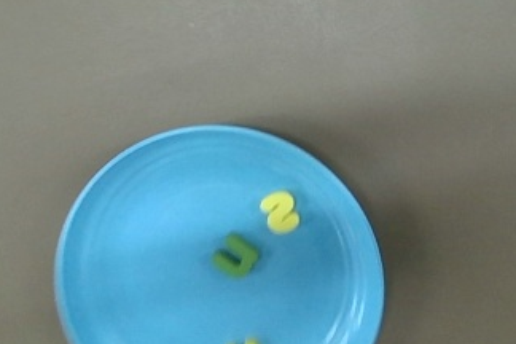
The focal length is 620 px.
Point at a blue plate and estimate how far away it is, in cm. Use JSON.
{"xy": [152, 312], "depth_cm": 39.2}
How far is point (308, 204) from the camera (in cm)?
37.3
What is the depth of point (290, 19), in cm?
36.4
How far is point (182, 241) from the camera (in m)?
0.384
